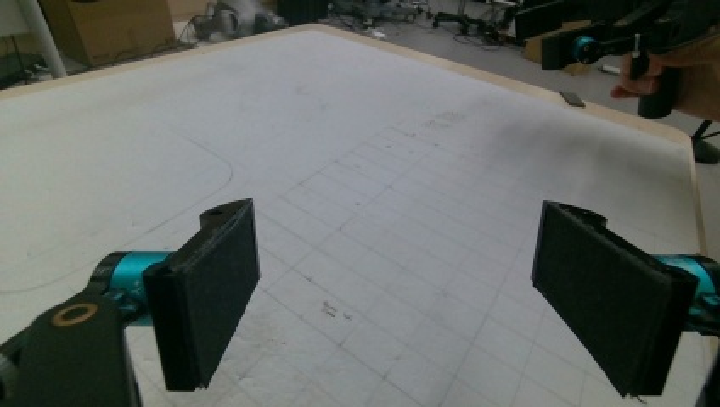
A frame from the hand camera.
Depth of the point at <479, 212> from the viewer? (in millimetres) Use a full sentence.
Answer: Relative to the camera, the point at <479, 212> sits at a depth of 252 mm.
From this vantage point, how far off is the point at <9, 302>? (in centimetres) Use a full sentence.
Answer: Measured from the camera, the point at <9, 302> is 16.8 cm away.
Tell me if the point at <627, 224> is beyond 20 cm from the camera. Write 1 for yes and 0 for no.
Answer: 1
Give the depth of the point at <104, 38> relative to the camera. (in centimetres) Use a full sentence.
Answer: From the viewpoint of this photo, the point at <104, 38> is 195.4 cm away.
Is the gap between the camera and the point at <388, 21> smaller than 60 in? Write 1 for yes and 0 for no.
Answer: 0
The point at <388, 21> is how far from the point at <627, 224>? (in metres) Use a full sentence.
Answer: distance from the point at <627, 224> to the point at <388, 21> is roughly 3.576 m
